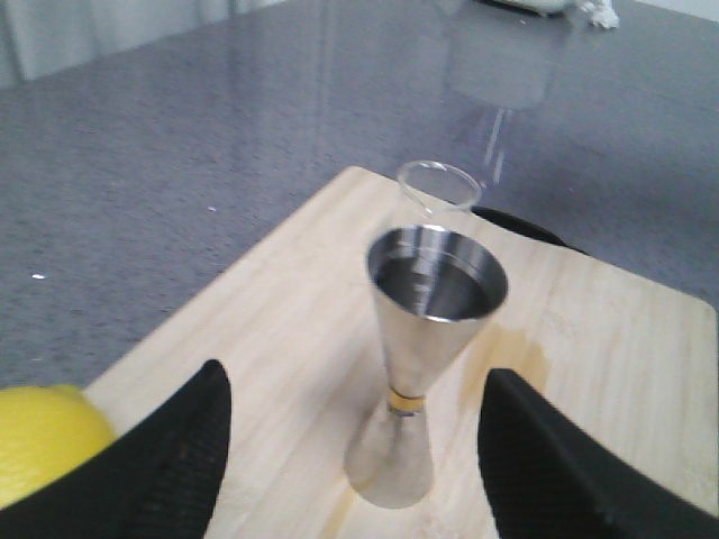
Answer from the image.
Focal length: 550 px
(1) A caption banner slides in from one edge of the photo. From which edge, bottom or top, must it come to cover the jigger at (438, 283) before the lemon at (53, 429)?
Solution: Top.
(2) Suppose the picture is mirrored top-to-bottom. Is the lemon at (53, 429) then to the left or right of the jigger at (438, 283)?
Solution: Left.
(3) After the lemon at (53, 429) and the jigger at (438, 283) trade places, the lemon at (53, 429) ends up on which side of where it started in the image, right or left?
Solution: Right.
